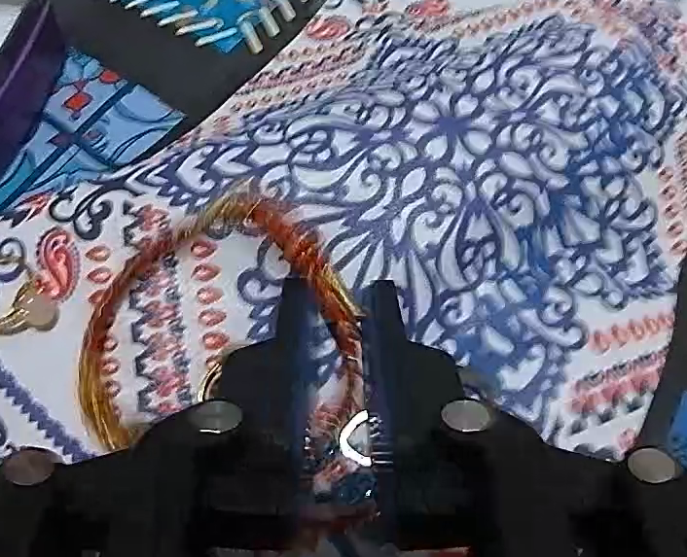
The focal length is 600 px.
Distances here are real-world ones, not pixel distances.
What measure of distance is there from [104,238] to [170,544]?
0.085m

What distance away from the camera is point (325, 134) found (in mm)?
137

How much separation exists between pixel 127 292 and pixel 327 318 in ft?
0.142

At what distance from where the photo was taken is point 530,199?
0.134 metres

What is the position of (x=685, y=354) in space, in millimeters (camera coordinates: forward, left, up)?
(125, -80, -22)

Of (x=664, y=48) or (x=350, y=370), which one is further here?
(x=664, y=48)

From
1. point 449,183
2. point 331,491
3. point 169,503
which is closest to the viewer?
point 169,503

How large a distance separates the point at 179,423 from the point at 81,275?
60mm

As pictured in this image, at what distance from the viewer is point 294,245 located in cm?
12.7

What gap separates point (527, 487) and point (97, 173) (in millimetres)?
157

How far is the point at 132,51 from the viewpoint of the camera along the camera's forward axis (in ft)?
0.655

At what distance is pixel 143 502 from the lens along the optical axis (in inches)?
2.67

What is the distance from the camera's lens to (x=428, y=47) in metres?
0.182

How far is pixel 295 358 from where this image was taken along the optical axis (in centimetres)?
9.8

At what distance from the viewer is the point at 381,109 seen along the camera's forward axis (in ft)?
0.460

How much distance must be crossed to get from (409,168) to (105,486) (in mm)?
92

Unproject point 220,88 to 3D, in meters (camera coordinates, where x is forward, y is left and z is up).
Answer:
(0.194, 0.042, 0.064)

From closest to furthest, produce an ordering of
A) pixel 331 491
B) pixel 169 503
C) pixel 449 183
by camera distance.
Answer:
pixel 169 503 → pixel 331 491 → pixel 449 183

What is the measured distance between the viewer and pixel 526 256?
0.432ft

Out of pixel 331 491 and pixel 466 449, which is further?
pixel 331 491

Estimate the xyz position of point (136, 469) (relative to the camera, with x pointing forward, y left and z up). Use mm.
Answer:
(74, 26, -26)

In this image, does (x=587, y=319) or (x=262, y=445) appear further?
(x=587, y=319)
